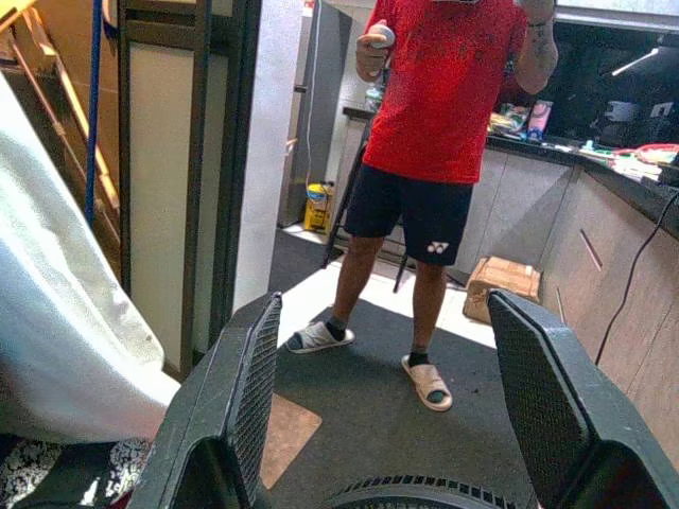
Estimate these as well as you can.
The distance between the camera and pixel [260, 50] comes out to 97.8 centimetres.
The camera is separated from pixel [332, 341] by 140.6 centimetres.
Between pixel [352, 241] and pixel [128, 225], the object deeper in the scene is pixel [352, 241].
